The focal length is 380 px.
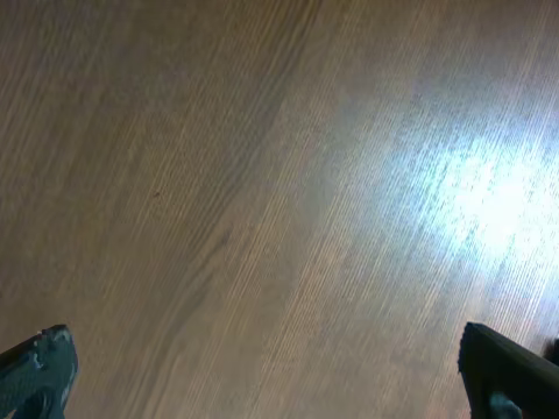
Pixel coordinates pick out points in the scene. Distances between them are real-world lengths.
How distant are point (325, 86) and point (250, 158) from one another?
8.7 centimetres

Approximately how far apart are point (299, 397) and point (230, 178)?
192 millimetres

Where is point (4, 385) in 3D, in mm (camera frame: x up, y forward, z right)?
(-33, 67, -51)

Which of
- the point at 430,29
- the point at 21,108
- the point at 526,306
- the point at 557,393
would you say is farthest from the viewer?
the point at 526,306

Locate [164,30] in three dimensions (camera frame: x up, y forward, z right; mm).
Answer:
(142, 293, -91)

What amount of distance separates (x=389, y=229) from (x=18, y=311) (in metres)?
0.31

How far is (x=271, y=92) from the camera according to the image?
1.013 ft

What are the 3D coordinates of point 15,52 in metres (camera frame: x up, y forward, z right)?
(0.120, 0.274, -0.201)

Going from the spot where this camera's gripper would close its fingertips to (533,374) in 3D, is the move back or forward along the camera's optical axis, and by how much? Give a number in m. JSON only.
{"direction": "back", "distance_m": 0.022}

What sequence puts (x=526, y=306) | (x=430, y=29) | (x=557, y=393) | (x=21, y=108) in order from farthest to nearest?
(x=526, y=306) > (x=430, y=29) > (x=21, y=108) > (x=557, y=393)

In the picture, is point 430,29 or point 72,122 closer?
point 72,122

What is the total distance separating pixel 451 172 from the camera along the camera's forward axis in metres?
0.34

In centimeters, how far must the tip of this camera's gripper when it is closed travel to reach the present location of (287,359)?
23.9

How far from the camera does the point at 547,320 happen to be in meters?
0.36

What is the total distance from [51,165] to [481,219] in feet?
1.19

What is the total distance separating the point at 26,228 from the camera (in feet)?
0.91

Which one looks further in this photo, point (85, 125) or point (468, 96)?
point (468, 96)

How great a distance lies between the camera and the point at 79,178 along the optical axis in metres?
0.28

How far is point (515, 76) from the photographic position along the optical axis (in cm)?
34.7

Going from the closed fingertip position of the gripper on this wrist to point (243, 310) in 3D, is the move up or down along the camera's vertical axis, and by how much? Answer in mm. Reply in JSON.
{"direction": "down", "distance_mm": 48}

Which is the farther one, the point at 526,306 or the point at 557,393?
the point at 526,306

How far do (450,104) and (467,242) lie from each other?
0.402 ft

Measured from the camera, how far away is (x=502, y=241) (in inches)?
13.72

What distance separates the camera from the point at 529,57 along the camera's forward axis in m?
0.35

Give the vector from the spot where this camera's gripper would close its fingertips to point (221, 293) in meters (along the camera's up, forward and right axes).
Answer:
(-0.034, 0.210, -0.041)

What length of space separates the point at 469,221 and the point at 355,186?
0.359ft

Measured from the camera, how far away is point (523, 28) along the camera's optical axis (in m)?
0.35
